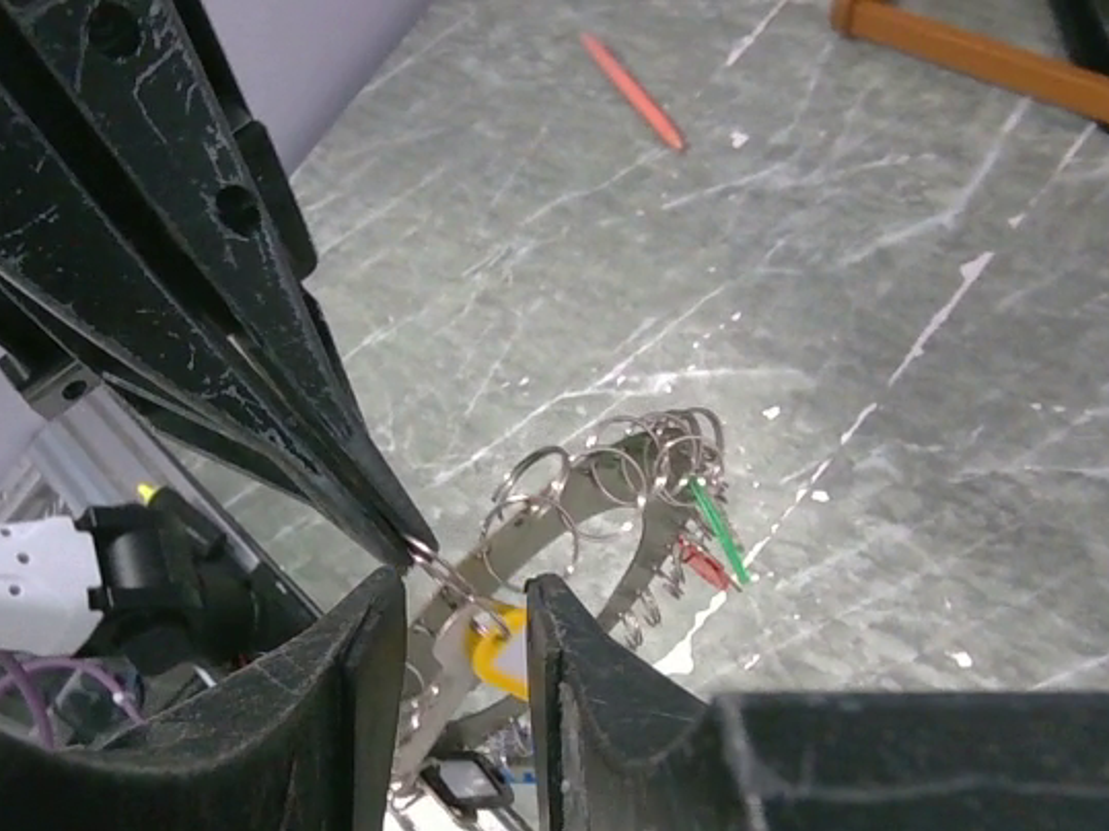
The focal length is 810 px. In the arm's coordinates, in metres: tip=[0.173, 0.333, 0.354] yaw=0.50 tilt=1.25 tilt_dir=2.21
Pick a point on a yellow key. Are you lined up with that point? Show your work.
Yellow key: at (496, 651)
Spot straight below the gripper: (719, 707)
Error right in the image: about -0.014 m
Error up in the image: about -0.006 m, after correcting for the viewing angle (in raw pixels, the point is above the landing spot)
Image right, in the arm's axes = (cos(yaw), sin(yaw)) = (cos(0.50), sin(0.50)) = (0.878, 0.479)
Image up, in the arm's axes = (-sin(yaw), cos(yaw)) = (-0.479, 0.878)
Move = error right * image right + error up * image up = -0.014 * (0.878, 0.479) + (-0.006) * (-0.479, 0.878) = (-0.009, -0.012) m
Goal = tip + move = (0.173, 0.333) + (-0.009, -0.012) = (0.164, 0.321) m
Length of the move = sqrt((-0.009)^2 + (-0.012)^2) = 0.015 m
Lined up (within 0.02 m)? 0.015 < 0.02, so yes
